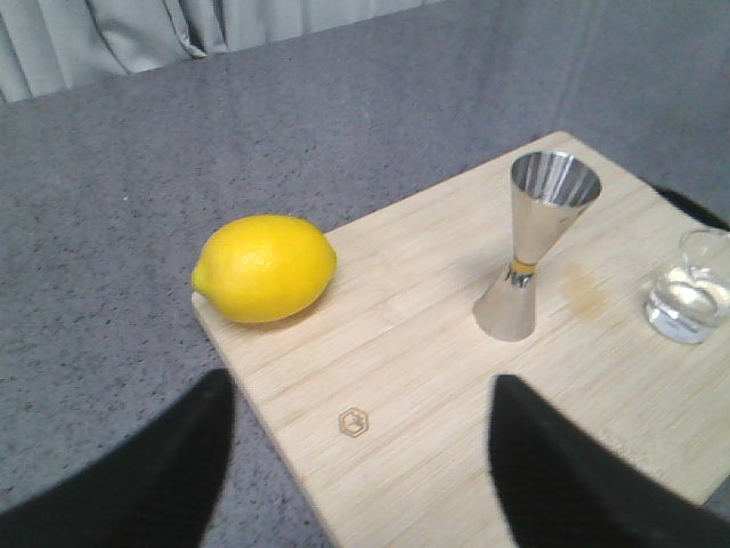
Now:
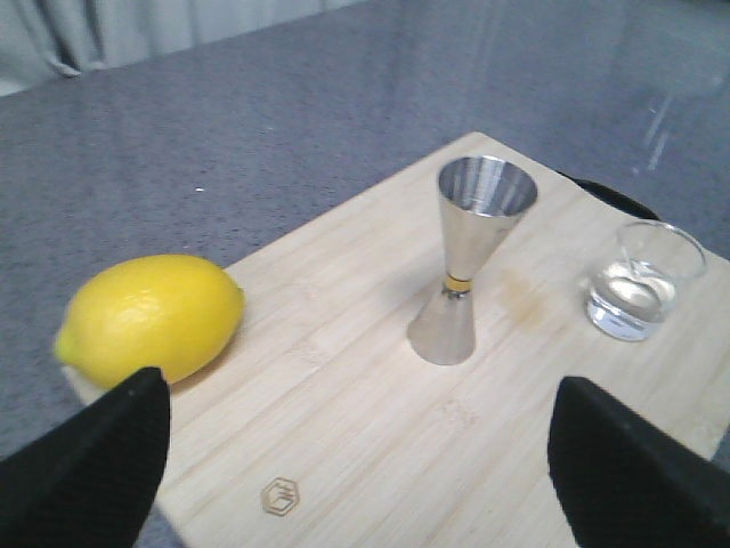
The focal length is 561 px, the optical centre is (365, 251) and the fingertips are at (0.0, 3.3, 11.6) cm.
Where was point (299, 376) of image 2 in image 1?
[376, 331]
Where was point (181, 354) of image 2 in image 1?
[286, 297]
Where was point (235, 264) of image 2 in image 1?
[329, 232]
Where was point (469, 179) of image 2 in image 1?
[540, 172]
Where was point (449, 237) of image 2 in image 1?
[518, 223]
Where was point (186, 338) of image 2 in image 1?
[291, 284]
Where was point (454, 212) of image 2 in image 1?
[524, 201]
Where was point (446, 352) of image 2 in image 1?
[506, 329]
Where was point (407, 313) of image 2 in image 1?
[475, 292]
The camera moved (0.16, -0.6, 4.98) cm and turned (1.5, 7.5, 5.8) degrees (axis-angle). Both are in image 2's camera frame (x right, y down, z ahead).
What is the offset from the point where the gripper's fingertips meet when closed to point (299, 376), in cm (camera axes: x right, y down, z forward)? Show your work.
In image 1: (376, 331)
Lens distortion: small
With the camera's turn undone = (376, 331) rotated by (-1.5, -7.5, -5.8) degrees = (311, 349)
Parallax in y = 349 - 376 = -27 px
Pixels from centre = 349 - 251 = 98 px
Depth = (focal length · move down - pixels from centre · move ahead) / parallax = (561 · (-0.6) - 98 · 4.98) / (-27) = (-336.6 - 488.04) / (-27) = -824.64 / (-27) = 30.5 cm
Right of the camera = (x - centre x) · depth / focal length = (299 - 365) · 30.5 / 561 = -3.6 cm
Down from the camera = (y - centre y) · depth / focal length = (376 - 251) · 30.5 / 561 = 6.8 cm
From the fingertips = (right, down, depth) - fingertips = (-3.6, 6.8, 30.5) - (0.0, 3.3, 11.6) = (-3.6, 3.5, 18.9) cm
Is that point where the fingertips would close? no
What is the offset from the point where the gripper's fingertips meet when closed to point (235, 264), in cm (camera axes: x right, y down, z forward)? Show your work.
In image 1: (329, 232)
Lens distortion: small
With the camera's turn undone = (329, 232) rotated by (-1.5, -7.5, -5.8) degrees = (253, 254)
Parallax in x = 253 - 235 = 18 px
Pixels from centre = 253 - 365 = -112 px
Depth = (focal length · move right - pixels from centre · move ahead) / parallax = (561 · 0.16 - (-112) · 4.98) / 18 = (89.76 - (-557.76)) / 18 = 647.52 / 18 = 36.0 cm
Right of the camera = (x - centre x) · depth / focal length = (235 - 365) · 36.0 / 561 = -8.3 cm
Down from the camera = (y - centre y) · depth / focal length = (264 - 251) · 36.0 / 561 = 0.8 cm
From the fingertips = (right, down, depth) - fingertips = (-8.3, 0.8, 36.0) - (0.0, 3.3, 11.6) = (-8.3, -2.5, 24.4) cm
Is that point where the fingertips would close? no
